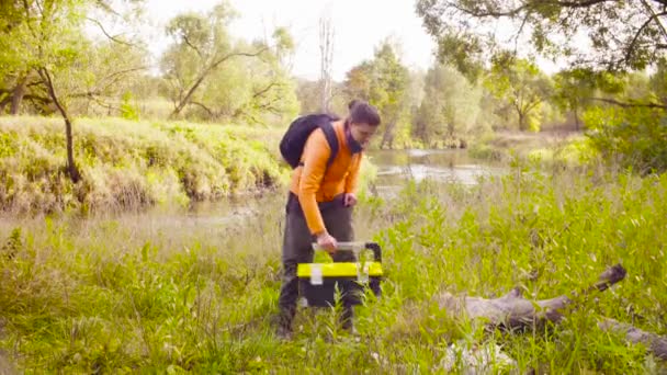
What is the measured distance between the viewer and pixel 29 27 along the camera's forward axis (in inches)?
398

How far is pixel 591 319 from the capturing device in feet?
8.45

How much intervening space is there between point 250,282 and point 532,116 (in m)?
50.2

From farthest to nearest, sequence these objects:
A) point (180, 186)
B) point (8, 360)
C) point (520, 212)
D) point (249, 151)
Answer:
point (249, 151)
point (180, 186)
point (520, 212)
point (8, 360)

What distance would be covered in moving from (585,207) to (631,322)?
6.37ft

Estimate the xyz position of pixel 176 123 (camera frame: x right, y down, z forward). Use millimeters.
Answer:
(-5713, -2329, 19656)

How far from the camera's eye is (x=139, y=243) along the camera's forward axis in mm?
6156

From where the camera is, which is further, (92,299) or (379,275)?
(92,299)

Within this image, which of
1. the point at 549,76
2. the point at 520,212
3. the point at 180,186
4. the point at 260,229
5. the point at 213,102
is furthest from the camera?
the point at 549,76

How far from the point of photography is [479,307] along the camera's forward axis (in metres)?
3.10

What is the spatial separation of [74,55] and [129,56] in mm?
6985

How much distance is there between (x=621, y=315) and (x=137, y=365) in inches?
106

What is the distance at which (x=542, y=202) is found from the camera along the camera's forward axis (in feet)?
16.1

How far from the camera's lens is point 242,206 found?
1409 centimetres

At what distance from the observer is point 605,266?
3.81m

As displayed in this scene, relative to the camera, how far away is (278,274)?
5.32 meters

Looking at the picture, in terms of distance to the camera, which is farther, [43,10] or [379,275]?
[43,10]

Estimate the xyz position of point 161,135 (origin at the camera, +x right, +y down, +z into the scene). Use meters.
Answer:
(-5.40, -1.64, 17.03)

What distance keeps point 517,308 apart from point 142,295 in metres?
2.89

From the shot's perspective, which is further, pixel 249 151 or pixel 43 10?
pixel 249 151

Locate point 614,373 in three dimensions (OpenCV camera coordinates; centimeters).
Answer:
(128, 85, 246)

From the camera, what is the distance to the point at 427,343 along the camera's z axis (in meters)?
2.80

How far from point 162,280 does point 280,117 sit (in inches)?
1000
